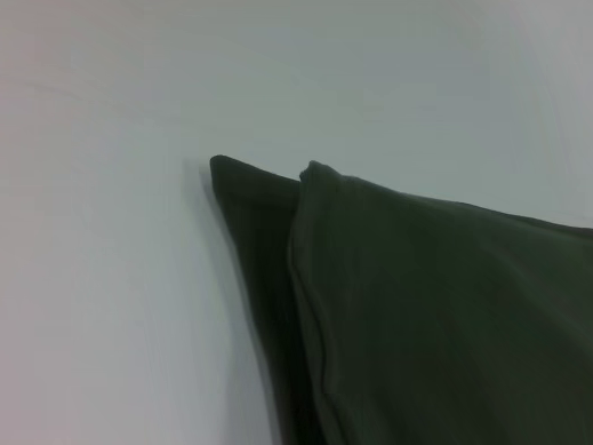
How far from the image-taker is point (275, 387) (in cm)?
23.8

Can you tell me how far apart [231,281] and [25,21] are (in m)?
0.164

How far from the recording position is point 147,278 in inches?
9.76

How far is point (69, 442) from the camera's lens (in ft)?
0.639

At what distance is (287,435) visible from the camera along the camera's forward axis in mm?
227

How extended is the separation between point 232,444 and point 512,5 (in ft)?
1.832

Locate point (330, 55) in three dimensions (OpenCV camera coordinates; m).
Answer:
(0.021, -0.103, 0.431)

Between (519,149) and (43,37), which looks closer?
(43,37)

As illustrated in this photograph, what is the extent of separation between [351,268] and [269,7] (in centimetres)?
23.3

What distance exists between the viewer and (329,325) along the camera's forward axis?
0.821 ft

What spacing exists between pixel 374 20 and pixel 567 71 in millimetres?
194

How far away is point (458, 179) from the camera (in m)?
0.389

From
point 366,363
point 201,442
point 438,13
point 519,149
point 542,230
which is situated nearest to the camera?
point 201,442

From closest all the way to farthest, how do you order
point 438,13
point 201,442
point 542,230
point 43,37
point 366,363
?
point 201,442
point 366,363
point 43,37
point 542,230
point 438,13

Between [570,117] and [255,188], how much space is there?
319mm

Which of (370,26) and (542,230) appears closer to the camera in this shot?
(542,230)

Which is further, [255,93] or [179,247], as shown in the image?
[255,93]

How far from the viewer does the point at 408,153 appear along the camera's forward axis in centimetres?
38.7

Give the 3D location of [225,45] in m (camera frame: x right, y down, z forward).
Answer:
(-0.039, -0.098, 0.387)

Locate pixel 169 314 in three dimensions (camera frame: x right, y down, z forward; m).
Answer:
(-0.044, 0.032, 0.241)

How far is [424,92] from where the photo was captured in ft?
1.475

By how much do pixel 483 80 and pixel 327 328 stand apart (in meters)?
0.314

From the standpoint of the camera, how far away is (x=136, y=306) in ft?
0.779
